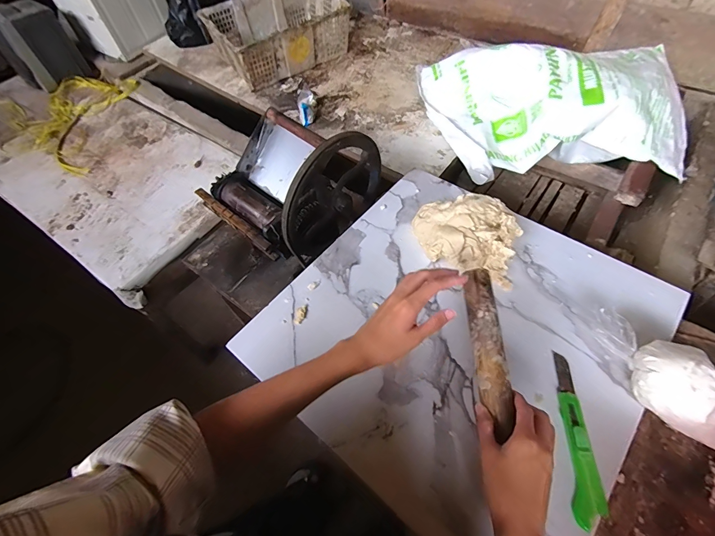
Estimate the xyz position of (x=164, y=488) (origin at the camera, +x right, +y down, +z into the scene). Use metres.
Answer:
(-0.150, 0.171, 0.270)

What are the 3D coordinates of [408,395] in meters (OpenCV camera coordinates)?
(0.069, 0.173, 0.468)

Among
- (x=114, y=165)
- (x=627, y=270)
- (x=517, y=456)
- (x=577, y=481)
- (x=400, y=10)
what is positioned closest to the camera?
(x=517, y=456)

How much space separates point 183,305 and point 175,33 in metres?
1.105

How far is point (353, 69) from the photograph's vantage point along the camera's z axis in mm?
1319

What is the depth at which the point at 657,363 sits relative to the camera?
0.405 meters

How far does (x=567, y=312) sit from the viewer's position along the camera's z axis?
515 millimetres

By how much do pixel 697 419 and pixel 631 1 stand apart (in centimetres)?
131.2

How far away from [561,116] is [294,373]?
0.915 meters

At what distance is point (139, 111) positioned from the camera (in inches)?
51.49

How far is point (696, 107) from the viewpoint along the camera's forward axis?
109.9 cm

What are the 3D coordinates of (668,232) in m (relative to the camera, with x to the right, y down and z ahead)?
(0.765, -0.088, 0.854)

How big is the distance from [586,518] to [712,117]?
128.1cm

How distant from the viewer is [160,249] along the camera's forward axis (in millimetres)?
957

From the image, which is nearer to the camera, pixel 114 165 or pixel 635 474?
pixel 635 474

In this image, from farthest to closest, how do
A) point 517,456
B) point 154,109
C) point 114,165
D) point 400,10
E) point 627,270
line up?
point 400,10, point 154,109, point 114,165, point 627,270, point 517,456

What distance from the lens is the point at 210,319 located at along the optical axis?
1415mm

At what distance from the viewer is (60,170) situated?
1.125 m

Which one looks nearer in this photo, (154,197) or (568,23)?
(154,197)

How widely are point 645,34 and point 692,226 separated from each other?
0.723m

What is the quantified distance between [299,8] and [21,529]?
174.7 centimetres

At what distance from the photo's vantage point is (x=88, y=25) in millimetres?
1423

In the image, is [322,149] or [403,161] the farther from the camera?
[403,161]
